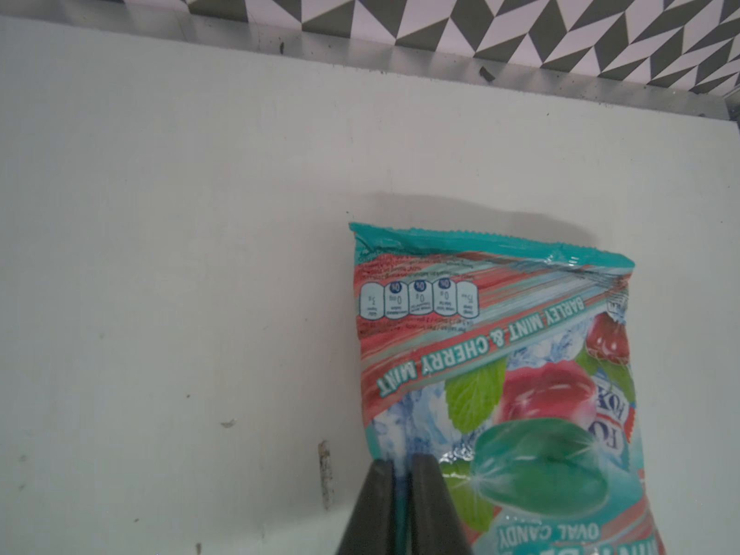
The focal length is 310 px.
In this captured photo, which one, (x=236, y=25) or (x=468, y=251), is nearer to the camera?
(x=468, y=251)

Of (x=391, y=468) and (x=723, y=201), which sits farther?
(x=723, y=201)

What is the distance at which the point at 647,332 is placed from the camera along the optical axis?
6.67 inches

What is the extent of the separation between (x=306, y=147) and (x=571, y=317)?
13.1 centimetres

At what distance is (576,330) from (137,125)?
18.9 cm

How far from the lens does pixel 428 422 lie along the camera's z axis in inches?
3.70

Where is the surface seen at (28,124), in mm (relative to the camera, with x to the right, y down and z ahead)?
(-124, -51, 120)

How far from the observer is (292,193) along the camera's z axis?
0.453 ft

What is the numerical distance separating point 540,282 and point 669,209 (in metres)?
0.160

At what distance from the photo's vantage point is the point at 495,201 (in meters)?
0.165

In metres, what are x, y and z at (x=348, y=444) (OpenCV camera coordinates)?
(-0.008, 0.061, 0.120)

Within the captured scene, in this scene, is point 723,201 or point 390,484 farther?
point 723,201

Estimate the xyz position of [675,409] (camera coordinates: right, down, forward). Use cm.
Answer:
(17.0, 6.9, 16.3)

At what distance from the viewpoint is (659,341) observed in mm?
170

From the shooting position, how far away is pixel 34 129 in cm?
12.0

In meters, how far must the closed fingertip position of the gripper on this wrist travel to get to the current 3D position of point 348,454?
0.030

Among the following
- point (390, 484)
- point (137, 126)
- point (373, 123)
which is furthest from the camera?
point (373, 123)

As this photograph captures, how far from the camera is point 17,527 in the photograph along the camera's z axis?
93mm

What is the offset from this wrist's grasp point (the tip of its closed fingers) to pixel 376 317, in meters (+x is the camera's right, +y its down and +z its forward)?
(-0.002, -0.042, 0.012)

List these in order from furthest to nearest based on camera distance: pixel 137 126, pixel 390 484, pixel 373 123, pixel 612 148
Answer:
pixel 612 148, pixel 373 123, pixel 137 126, pixel 390 484

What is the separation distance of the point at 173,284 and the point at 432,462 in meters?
0.107

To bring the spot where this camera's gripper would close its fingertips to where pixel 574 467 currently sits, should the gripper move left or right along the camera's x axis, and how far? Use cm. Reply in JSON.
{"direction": "right", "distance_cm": 6.4}

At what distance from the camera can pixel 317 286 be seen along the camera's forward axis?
0.131 metres

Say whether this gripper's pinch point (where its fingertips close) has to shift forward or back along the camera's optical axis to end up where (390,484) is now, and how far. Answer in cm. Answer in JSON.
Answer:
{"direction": "back", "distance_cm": 1.9}

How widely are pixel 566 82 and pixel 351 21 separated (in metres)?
0.146

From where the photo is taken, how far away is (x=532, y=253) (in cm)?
12.5

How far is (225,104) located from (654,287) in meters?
0.248
